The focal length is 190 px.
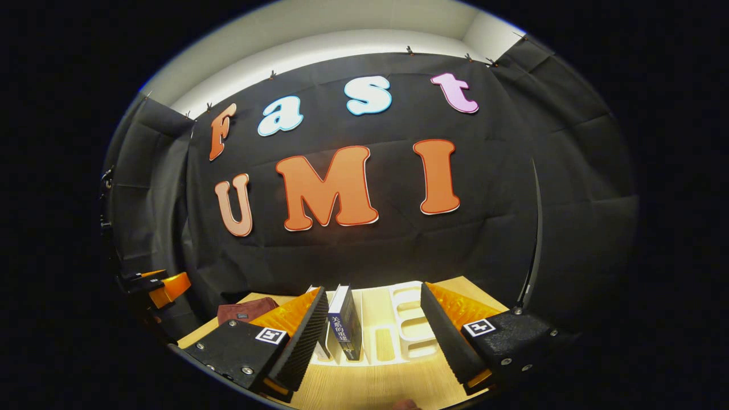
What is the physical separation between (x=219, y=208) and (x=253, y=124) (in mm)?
464

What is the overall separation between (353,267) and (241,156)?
0.760 m

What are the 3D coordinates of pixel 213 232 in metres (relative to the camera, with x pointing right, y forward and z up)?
(-0.742, 0.658, -0.129)

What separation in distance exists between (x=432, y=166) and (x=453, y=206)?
0.203 m

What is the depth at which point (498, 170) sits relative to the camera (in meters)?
0.673

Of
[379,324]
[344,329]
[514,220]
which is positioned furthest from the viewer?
[514,220]

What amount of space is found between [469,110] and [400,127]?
40.0 centimetres

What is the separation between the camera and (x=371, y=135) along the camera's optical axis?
661mm

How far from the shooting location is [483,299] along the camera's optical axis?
0.543 m

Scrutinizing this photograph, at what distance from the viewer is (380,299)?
1.702ft

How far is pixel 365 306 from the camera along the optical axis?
0.518 meters

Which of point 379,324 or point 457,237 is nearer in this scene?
point 379,324

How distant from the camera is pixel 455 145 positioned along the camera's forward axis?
660 mm

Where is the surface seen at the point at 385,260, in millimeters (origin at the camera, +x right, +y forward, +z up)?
(86, 742, -245)

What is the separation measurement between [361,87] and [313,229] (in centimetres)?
73.2

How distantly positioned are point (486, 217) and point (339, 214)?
657 millimetres

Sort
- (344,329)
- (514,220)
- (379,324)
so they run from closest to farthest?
(344,329) < (379,324) < (514,220)

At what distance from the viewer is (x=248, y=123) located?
0.638 metres

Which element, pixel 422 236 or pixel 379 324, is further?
pixel 422 236

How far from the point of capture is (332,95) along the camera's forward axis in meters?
0.637

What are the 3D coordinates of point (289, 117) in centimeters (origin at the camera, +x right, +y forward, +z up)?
(-33.6, 65.8, 45.8)

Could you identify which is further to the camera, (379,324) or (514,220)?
(514,220)

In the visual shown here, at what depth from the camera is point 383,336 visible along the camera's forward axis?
1.497ft
